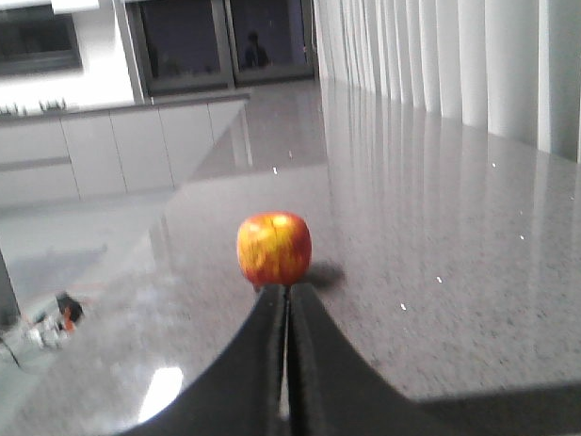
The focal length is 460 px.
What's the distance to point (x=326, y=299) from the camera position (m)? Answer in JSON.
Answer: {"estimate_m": 0.416}
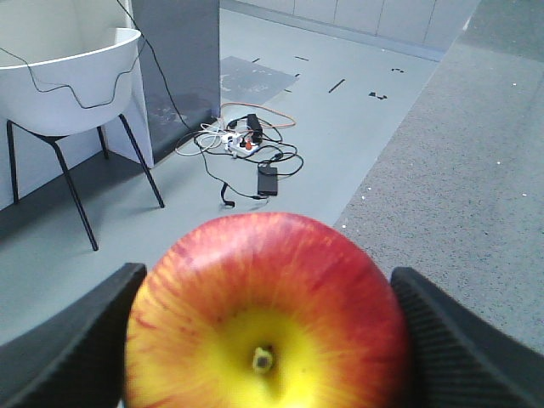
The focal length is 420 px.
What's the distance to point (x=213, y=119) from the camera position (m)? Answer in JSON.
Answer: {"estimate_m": 2.559}
